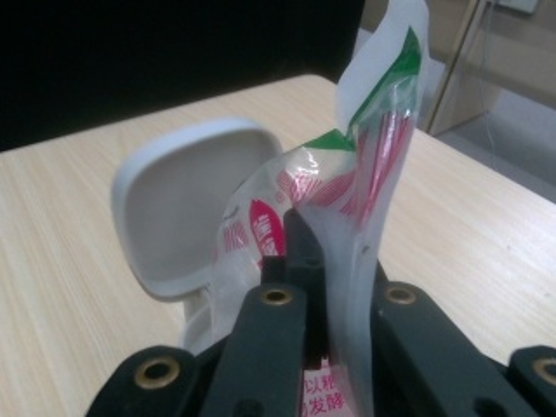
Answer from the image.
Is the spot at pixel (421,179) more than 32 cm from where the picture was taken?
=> Yes
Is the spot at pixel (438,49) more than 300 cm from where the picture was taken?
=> No
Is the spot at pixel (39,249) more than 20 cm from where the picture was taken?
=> Yes
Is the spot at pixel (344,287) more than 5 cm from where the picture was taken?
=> Yes
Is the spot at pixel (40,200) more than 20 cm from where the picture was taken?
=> Yes
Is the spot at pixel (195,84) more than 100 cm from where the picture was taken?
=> No
